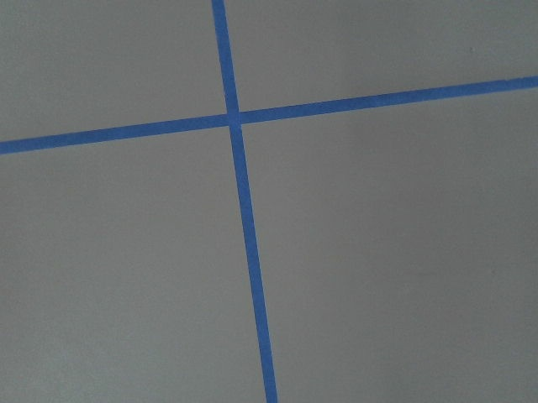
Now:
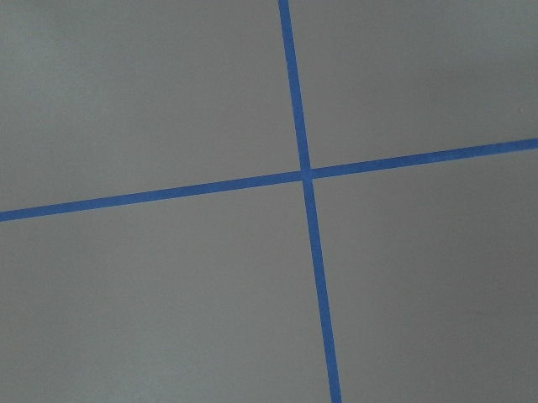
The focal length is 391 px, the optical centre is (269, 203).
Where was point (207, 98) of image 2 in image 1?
[108, 20]
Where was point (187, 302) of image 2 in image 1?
[90, 273]
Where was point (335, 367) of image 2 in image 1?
[267, 339]
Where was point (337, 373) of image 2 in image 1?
[269, 345]
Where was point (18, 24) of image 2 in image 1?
out of view
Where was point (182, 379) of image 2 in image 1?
[88, 363]
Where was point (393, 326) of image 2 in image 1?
[331, 291]
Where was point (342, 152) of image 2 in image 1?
[276, 92]
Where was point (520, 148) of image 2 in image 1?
[471, 92]
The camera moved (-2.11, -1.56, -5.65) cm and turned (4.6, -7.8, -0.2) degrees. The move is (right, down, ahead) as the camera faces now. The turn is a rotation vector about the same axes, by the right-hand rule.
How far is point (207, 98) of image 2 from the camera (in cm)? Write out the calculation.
In image 1: (108, 20)
Lens distortion: small
With the camera's turn undone = (108, 20) rotated by (-4.6, 7.8, 0.2) degrees = (172, 64)
Disparity in x = 172 - 207 = -35 px
Pixels from centre = 172 - 269 = -97 px
Depth = (focal length * move right - pixels from centre * move ahead) / disparity = (391 * (-2.11) - (-97) * (-5.65)) / (-35) = (-825.01 - 548.05) / (-35) = -1373.06 / (-35) = 39.2 cm
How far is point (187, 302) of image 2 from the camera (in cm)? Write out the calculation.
In image 1: (90, 273)
Lens distortion: small
With the camera's turn undone = (90, 273) rotated by (-4.6, 7.8, 0.2) degrees = (148, 301)
Disparity in x = 148 - 187 = -39 px
Pixels from centre = 148 - 269 = -121 px
Depth = (focal length * move right - pixels from centre * move ahead) / disparity = (391 * (-2.11) - (-121) * (-5.65)) / (-39) = (-825.01 - 683.65) / (-39) = -1508.66 / (-39) = 38.7 cm
